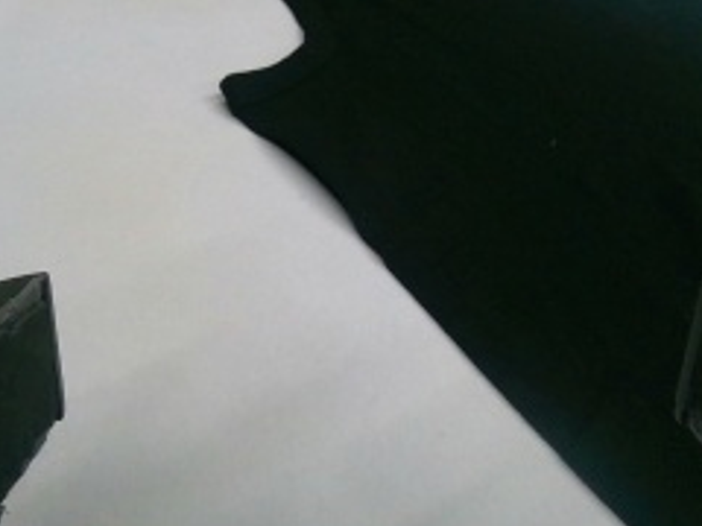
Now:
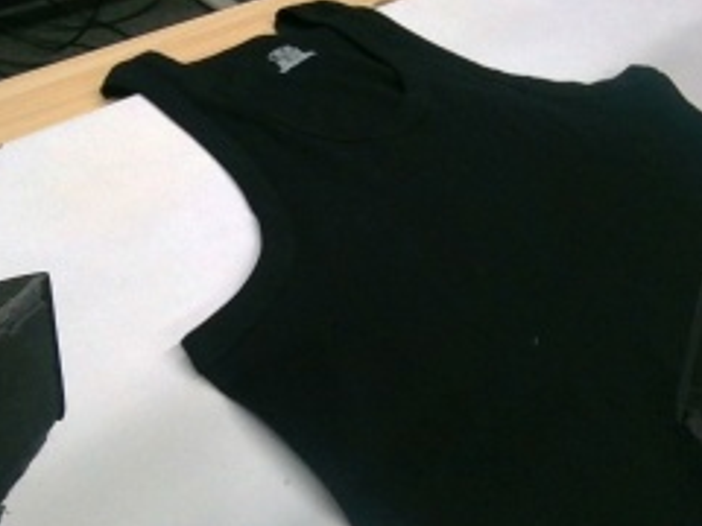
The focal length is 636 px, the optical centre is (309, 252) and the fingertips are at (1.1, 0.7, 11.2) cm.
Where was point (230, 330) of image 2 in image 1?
[266, 85]
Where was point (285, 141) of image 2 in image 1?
out of view
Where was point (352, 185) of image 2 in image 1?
[395, 17]
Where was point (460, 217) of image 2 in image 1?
[494, 55]
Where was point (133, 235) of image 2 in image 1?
[186, 20]
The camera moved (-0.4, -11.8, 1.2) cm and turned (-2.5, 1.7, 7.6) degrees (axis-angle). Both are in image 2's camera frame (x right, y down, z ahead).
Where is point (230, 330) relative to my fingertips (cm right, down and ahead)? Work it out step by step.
Match in image 1: (266, 85)
Lens distortion: small
Without the rotation = (266, 85) rotated by (2.5, -1.7, -7.6) degrees = (222, 63)
Parallax in y = 63 − 330 = -267 px
Pixels from centre = 63 − 252 = -189 px
Depth = (focal length × move down − pixels from centre × move ahead) ÷ parallax = (636 × (-11.8) − (-189) × 1.2) ÷ (-267) = (-7504.8 − (-226.8)) ÷ (-267) = -7278 ÷ (-267) = 27.3 cm
Right of the camera = (x − centre x) × depth ÷ focal length = (230 − 309) × 27.3 ÷ 636 = -3.4 cm
Down from the camera = (y − centre y) × depth ÷ focal length = (330 − 252) × 27.3 ÷ 636 = 3.3 cm
Offset = (right, down, depth) − fingertips = (-3.4, 3.3, 27.3) − (1.1, 0.7, 11.2) = (-4.5, 2.6, 16.1) cm
Between the fingers? no
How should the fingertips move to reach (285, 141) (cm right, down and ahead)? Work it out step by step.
Match in image 1: out of view, so can't triangulate
Depth by eye ≈ 36.7 cm
Right of the camera = (x − centre x) × depth ÷ focal length = (285 − 309) × 36.7 ÷ 636 = -1.4 cm
Down from the camera = (y − centre y) × depth ÷ focal length = (141 − 252) × 36.7 ÷ 636 = -6.4 cm
Offset = (right, down, depth) − fingertips = (-1.4, -6.4, 36.7) − (1.1, 0.7, 11.2) = (-2.5, -7.1, 25.5) cm
Between the fingers? no
